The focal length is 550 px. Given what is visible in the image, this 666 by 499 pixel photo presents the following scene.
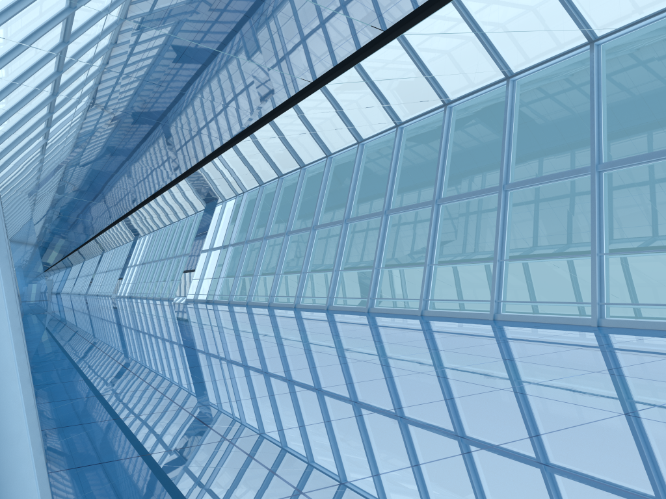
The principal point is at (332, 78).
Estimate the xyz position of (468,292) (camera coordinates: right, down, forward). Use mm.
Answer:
(10852, 17193, 44067)

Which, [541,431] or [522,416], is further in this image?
[522,416]

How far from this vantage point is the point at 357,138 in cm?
1509

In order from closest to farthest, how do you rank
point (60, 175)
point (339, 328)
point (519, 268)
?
point (339, 328) < point (60, 175) < point (519, 268)

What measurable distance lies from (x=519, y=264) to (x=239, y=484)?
50.6 m

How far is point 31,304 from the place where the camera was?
19.9m

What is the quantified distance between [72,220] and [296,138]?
18.8 m

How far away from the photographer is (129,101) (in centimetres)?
1008

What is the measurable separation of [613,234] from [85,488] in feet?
193

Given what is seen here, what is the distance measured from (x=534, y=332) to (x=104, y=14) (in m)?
6.98

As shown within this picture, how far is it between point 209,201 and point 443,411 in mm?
22564

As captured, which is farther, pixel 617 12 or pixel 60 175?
pixel 60 175

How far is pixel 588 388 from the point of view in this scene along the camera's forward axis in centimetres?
383

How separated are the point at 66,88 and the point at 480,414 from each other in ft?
29.0

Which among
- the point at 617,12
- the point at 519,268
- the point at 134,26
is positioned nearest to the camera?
the point at 134,26

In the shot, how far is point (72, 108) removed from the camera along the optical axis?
10.9 m

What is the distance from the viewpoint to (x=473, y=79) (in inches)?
417

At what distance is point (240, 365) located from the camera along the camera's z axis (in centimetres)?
559

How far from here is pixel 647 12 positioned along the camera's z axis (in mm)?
8415

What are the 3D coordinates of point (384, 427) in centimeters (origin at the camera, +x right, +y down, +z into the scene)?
(29, 197, 310)

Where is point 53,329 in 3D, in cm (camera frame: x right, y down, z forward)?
(-605, 543, 1191)

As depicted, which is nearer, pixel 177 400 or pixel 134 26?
pixel 177 400

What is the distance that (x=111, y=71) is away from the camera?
29.2 ft
